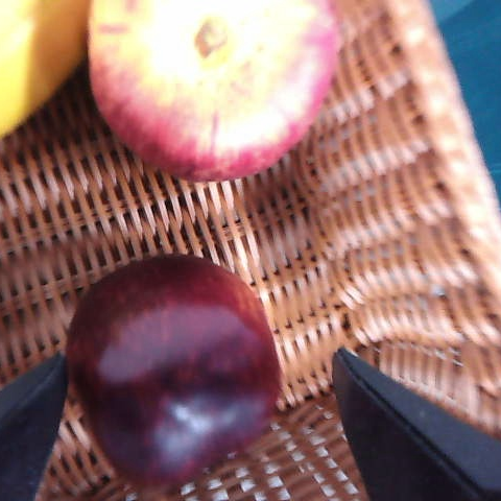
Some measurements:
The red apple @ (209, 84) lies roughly 7.1 cm from the fingertips.
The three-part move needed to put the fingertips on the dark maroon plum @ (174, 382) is 0.8 cm left, 0.0 cm down and 0.7 cm back.
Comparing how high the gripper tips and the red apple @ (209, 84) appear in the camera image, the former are lower.
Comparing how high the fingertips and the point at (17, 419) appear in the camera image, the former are higher.
